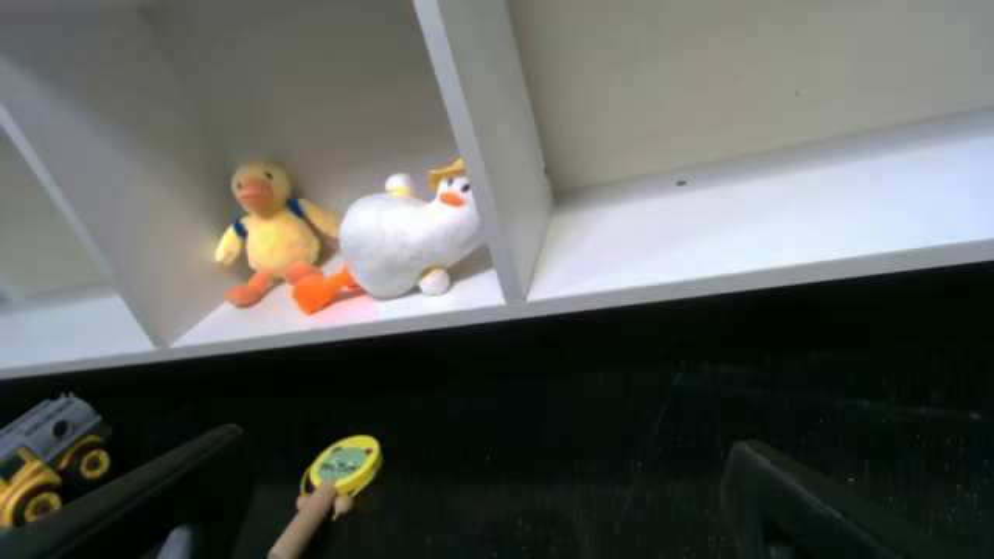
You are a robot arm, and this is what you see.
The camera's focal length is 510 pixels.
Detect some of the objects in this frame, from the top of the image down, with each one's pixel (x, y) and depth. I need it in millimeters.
1. white shelf: [923, 196]; 304 mm
2. yellow duck plush toy: [278, 241]; 461 mm
3. white duck plush toy: [393, 243]; 353 mm
4. white shelf: [277, 320]; 406 mm
5. white shelf: [55, 333]; 531 mm
6. yellow toy truck: [62, 438]; 422 mm
7. yellow rattle drum: [347, 466]; 349 mm

